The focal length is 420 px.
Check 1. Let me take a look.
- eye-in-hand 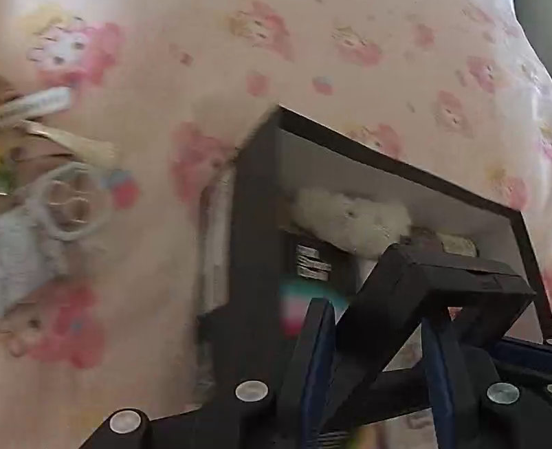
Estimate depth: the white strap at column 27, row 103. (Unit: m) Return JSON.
{"value_m": 0.256}
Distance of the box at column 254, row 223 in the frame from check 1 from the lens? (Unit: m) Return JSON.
{"value_m": 0.236}
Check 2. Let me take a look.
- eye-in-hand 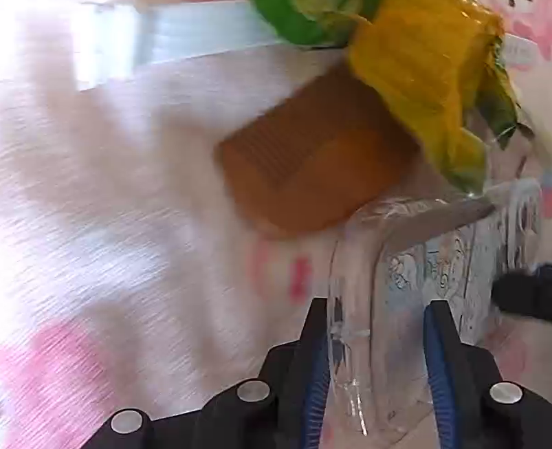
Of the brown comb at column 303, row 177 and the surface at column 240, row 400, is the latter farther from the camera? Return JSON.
{"value": false}
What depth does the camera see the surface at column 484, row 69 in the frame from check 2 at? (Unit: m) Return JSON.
{"value_m": 0.126}
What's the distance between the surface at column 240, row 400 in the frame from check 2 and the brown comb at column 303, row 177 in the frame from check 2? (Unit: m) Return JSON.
{"value_m": 0.067}
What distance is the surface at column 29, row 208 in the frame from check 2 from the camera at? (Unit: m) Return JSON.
{"value_m": 0.082}
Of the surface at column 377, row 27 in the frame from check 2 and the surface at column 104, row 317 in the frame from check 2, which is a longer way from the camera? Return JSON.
{"value": "surface at column 377, row 27 in the frame from check 2"}
